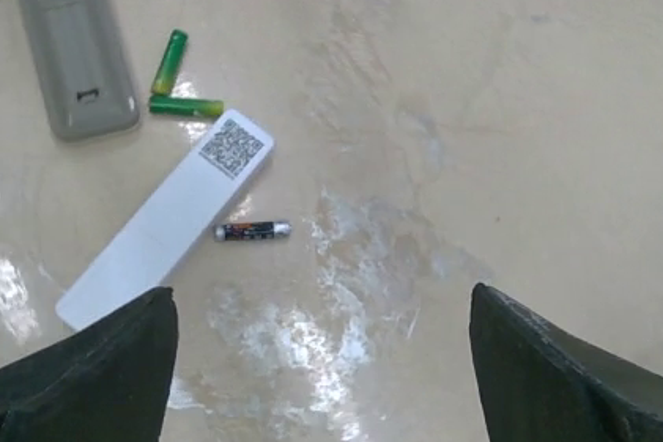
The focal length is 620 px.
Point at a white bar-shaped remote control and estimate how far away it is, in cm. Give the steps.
Position in the image: (148, 247)
Edges: (142, 207), (190, 248)
Apparent span = √((190 - 142)² + (248 - 207)²) = 63 px
Actual span ≈ 3.4 cm
Distance from the camera = focal length · actual span / apparent span = 620 · 3.4 / 63 = 33.5 cm
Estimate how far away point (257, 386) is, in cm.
34.3
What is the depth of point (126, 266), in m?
0.327
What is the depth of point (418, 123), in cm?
39.8
